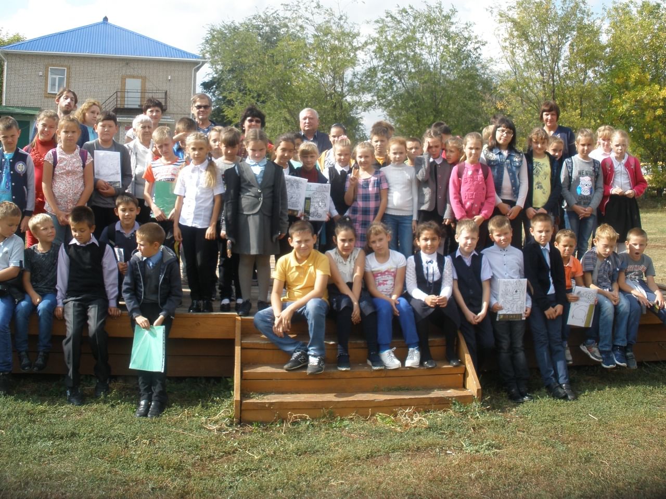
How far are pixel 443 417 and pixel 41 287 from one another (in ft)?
11.4

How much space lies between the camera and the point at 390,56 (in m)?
30.4

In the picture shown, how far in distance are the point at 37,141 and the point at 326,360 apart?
11.6 ft

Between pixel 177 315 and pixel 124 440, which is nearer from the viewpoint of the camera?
pixel 124 440

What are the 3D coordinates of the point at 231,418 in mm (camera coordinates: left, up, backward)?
(764, -1272, -4777)

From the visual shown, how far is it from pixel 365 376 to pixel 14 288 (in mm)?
2975

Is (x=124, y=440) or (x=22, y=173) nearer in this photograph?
(x=124, y=440)

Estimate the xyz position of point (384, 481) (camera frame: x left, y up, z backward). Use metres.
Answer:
(-0.31, -1.39, -3.80)

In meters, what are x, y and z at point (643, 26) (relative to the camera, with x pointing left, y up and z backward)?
(-13.60, 9.78, -27.83)

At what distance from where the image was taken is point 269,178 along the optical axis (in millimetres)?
5594

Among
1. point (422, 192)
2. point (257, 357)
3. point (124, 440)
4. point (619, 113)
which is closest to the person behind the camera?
point (124, 440)

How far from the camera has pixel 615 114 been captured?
1064 inches

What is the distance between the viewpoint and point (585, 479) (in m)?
3.88

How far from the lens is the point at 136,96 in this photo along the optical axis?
36.1 metres

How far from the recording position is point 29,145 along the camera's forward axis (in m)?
6.26

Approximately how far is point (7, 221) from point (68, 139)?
3.17 feet

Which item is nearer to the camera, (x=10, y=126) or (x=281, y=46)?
(x=10, y=126)

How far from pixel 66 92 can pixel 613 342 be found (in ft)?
20.5

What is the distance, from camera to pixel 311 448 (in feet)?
14.1

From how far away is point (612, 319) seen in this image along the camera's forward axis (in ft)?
19.2

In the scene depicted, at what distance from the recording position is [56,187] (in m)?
5.80

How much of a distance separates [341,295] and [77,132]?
2.87m

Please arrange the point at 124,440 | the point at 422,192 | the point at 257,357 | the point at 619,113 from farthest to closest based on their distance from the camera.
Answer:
the point at 619,113
the point at 422,192
the point at 257,357
the point at 124,440
